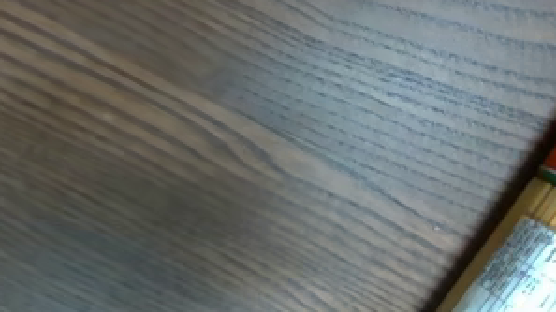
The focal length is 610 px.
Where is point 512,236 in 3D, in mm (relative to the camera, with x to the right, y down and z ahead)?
(93, 32, 245)

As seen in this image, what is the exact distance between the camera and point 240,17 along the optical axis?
0.800ft

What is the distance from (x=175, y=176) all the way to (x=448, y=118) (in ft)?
0.378

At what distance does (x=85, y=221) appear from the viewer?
0.817 ft

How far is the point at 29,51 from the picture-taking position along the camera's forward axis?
0.782 ft

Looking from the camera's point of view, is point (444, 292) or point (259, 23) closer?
point (259, 23)

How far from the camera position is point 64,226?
9.79 inches

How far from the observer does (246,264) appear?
257mm

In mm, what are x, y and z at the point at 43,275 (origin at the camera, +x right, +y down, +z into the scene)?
(-100, 51, 250)

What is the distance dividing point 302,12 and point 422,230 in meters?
0.104

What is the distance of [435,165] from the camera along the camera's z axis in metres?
0.258

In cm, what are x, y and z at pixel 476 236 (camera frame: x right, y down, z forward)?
(8.5, 3.5, 26.3)

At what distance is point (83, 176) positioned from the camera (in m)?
0.246

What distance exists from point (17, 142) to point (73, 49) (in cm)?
4.5

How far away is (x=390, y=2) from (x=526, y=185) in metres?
0.093

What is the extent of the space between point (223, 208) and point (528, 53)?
14.0cm

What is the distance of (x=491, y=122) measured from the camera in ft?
0.845

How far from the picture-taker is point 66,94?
24.2cm

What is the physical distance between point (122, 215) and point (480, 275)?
5.84 inches

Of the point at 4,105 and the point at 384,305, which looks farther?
the point at 384,305
